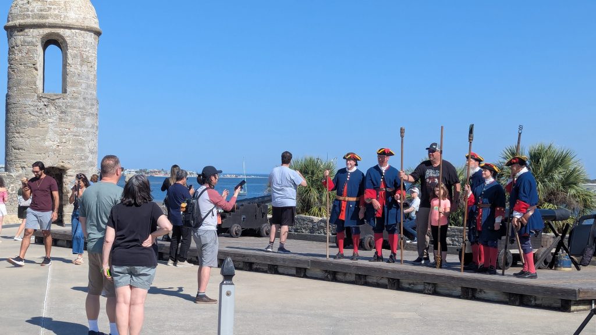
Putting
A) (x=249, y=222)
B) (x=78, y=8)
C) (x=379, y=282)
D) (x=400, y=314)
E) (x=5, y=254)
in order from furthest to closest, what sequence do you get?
(x=78, y=8) → (x=249, y=222) → (x=5, y=254) → (x=379, y=282) → (x=400, y=314)

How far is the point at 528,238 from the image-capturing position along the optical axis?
9.59 m

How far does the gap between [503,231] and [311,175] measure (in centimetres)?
1147

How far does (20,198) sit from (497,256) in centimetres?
944

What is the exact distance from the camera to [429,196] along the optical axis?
1054cm

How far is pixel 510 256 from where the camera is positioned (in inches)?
420

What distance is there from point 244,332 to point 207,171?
2515mm

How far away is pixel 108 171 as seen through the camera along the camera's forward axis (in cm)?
707

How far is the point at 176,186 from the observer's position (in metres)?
12.4

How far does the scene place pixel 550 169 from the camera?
16.9 metres

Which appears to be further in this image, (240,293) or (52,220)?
(52,220)

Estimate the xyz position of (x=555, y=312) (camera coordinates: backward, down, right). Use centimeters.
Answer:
(-865, 169, 302)

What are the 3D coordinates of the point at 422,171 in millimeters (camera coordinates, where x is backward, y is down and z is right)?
(-10648, 63, 1792)

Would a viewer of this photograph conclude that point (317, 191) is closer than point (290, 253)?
No

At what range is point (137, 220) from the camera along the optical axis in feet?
20.9

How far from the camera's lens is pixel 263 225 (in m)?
16.8

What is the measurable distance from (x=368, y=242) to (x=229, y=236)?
4.27m

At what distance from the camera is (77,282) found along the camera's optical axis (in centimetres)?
1059

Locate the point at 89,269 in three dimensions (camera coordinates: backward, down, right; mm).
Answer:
(-7082, 980, -1996)

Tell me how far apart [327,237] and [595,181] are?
10.8m

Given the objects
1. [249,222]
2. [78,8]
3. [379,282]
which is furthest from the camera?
[78,8]

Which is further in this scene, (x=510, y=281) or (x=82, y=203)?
(x=510, y=281)

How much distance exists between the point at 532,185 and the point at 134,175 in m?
5.25
